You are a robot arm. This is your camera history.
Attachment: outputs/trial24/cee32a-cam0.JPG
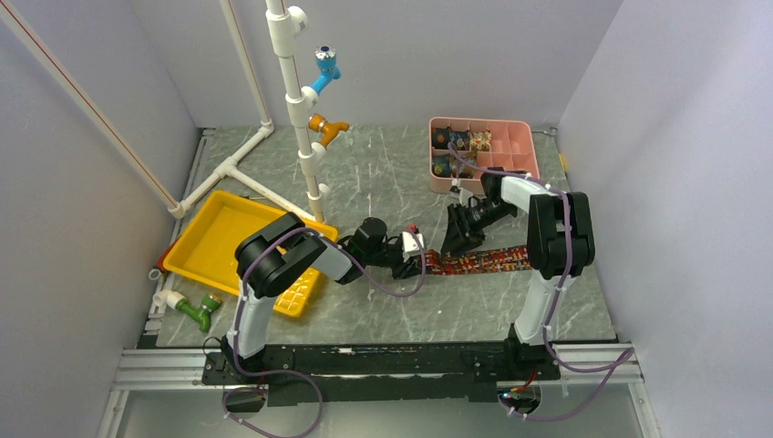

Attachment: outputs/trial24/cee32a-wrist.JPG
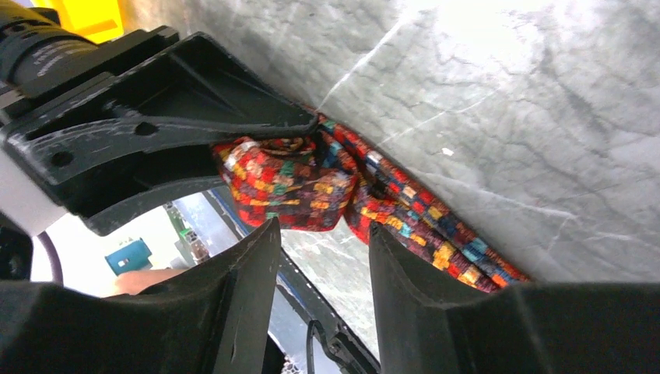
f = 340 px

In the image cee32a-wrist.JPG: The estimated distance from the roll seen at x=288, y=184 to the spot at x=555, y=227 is 10.6 cm.
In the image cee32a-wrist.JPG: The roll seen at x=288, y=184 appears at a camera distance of 15.6 cm.
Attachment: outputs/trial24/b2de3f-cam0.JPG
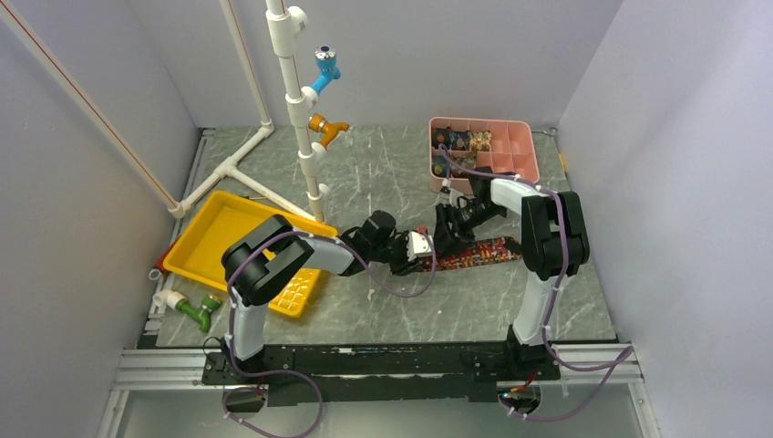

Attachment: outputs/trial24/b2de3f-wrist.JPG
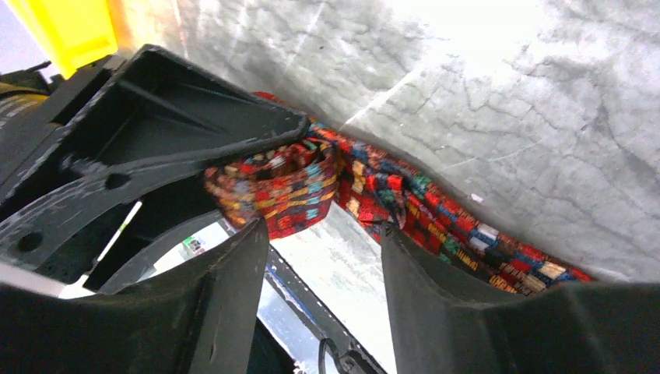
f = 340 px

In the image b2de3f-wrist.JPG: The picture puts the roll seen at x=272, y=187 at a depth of 14.0 cm.
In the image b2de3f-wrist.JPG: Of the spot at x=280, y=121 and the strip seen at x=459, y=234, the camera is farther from the spot at x=280, y=121.
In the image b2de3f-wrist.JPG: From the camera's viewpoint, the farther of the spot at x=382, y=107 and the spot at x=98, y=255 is the spot at x=98, y=255.
